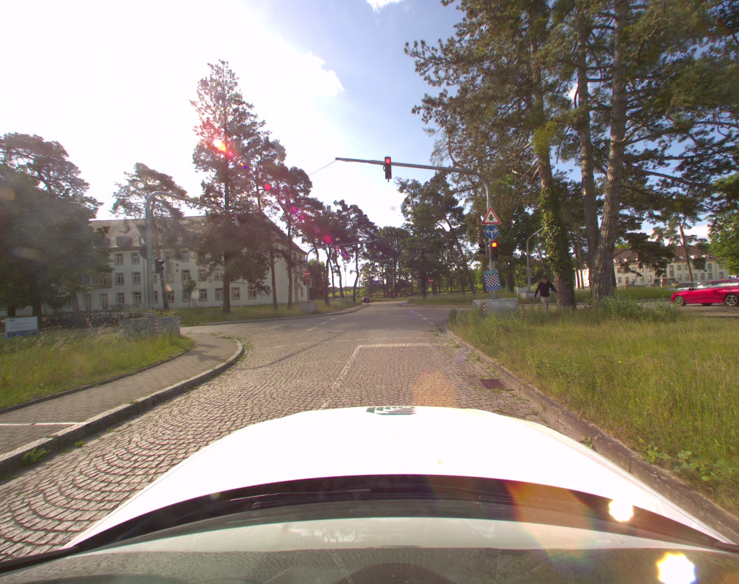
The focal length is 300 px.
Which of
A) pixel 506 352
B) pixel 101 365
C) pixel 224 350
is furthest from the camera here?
pixel 224 350

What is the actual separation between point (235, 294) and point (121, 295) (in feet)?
73.4

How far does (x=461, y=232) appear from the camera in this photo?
129 feet

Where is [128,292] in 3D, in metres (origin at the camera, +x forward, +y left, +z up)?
(55.88, 42.55, -0.02)

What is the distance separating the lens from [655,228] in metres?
66.5

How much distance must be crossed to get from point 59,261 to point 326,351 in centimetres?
2839

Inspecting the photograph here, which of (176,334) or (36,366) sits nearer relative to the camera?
(36,366)

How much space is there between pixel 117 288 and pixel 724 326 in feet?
236

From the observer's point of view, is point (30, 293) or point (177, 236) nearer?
point (30, 293)

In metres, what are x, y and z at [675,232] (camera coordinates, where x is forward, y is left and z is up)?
(66.15, -71.87, 13.87)

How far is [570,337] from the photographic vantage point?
6.72m

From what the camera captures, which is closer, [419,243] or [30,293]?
[30,293]

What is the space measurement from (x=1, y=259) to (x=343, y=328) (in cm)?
2634

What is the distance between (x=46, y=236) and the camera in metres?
23.9

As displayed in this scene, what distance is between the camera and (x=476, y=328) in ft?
30.2

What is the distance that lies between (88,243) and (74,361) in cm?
2983

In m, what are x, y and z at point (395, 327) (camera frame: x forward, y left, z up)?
(13.56, -1.23, -1.61)

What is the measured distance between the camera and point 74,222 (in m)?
25.8

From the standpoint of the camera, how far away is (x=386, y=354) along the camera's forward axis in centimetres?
781

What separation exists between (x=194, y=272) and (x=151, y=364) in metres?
54.1

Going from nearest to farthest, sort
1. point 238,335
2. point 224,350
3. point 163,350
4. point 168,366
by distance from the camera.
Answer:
point 168,366 → point 163,350 → point 224,350 → point 238,335

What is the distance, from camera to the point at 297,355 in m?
8.26

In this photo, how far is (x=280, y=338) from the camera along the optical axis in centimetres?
1315
